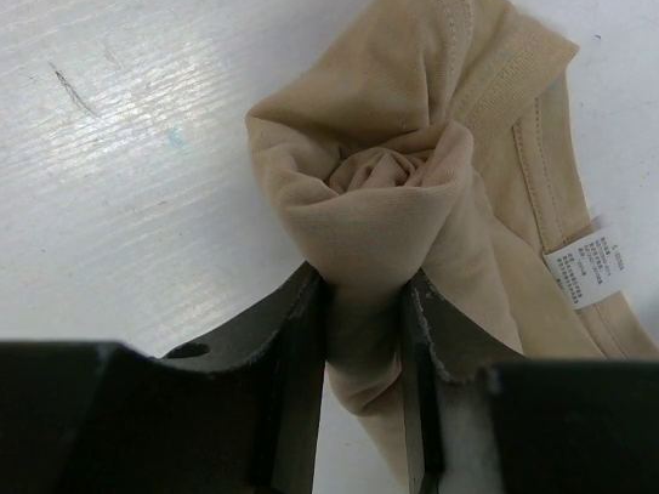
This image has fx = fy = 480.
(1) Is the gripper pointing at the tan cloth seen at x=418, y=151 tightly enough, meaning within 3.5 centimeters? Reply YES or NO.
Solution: YES.
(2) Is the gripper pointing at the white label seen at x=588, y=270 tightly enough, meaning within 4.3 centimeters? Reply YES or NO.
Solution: NO.
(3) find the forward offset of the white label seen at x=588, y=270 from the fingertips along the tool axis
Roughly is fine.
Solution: Around 3 centimeters.
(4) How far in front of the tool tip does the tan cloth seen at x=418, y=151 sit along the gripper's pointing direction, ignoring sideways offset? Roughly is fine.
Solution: Around 3 centimeters.
